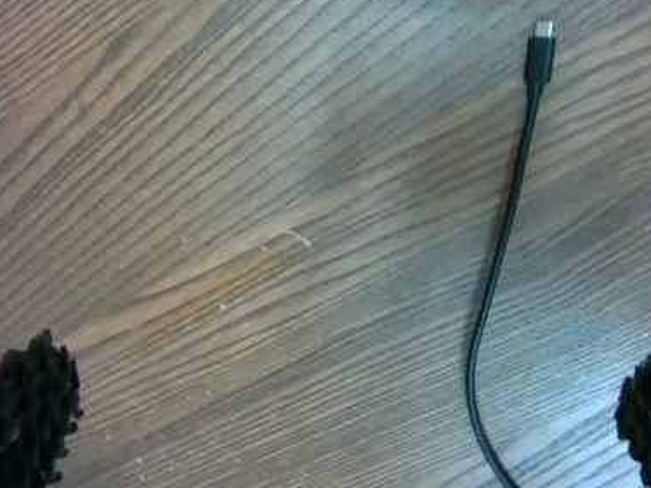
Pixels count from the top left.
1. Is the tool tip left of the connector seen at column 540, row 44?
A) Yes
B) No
A)
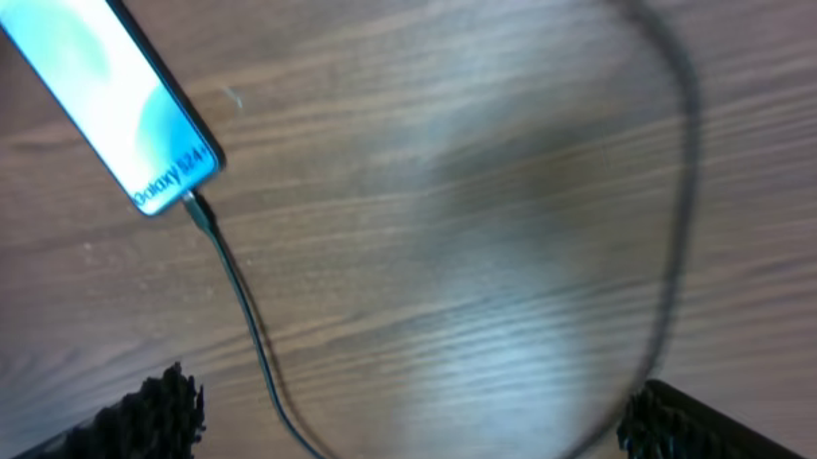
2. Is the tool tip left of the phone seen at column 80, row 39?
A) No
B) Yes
A)
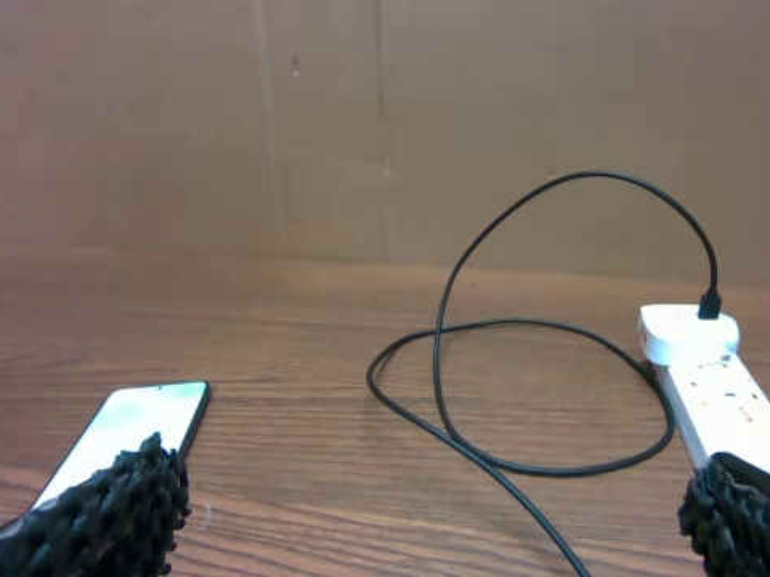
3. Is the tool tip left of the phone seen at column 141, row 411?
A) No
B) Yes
A)
